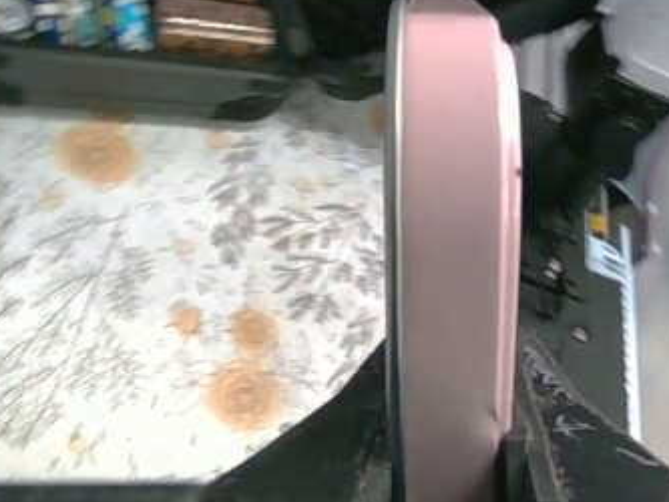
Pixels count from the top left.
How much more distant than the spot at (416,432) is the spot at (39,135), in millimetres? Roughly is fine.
443
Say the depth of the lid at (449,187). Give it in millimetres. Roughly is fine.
87
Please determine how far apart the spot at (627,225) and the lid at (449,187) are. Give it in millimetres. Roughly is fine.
649
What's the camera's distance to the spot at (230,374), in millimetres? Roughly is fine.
494
